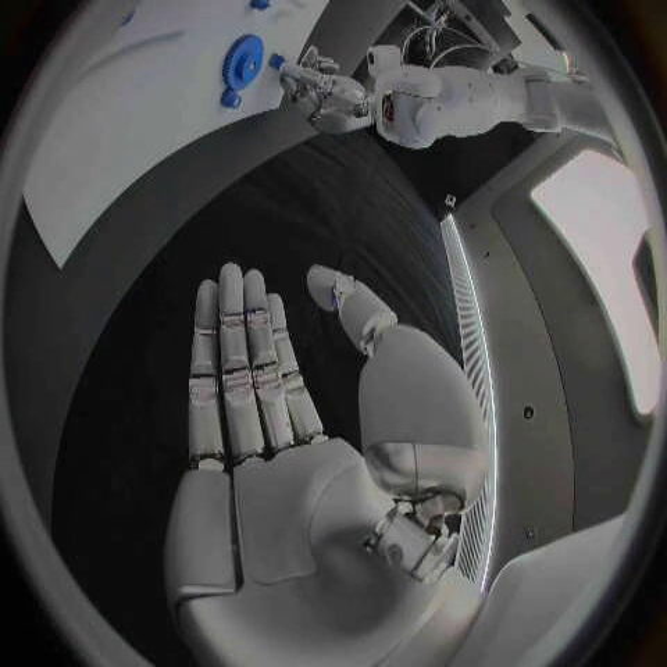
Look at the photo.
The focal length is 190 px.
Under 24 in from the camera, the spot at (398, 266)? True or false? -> false
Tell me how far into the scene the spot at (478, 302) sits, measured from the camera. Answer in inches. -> about 61.5 in
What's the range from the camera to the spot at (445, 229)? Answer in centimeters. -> about 258.5 cm
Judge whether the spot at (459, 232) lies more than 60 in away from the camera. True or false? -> true
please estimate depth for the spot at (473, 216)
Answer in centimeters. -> about 203.5 cm
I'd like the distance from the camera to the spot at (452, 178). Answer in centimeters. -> about 216.1 cm
